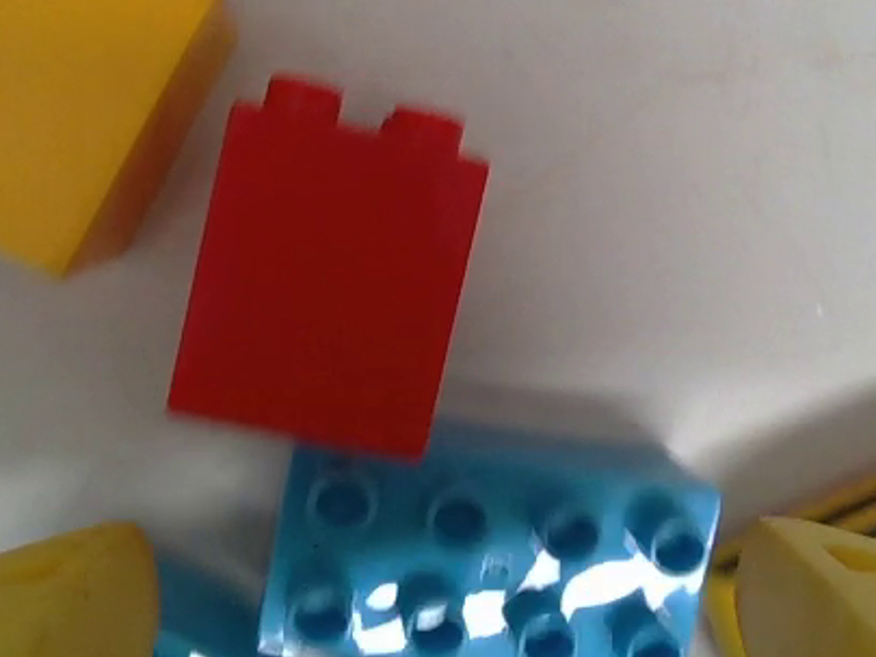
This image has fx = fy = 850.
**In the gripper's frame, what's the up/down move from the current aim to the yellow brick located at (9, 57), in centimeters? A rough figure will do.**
5 up

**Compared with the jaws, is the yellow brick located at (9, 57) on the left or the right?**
left

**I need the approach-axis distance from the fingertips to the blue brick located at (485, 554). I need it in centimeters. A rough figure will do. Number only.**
2

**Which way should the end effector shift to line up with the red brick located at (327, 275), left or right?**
left

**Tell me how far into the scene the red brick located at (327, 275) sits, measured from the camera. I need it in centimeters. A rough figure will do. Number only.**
10

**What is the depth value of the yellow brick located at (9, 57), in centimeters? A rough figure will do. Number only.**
9

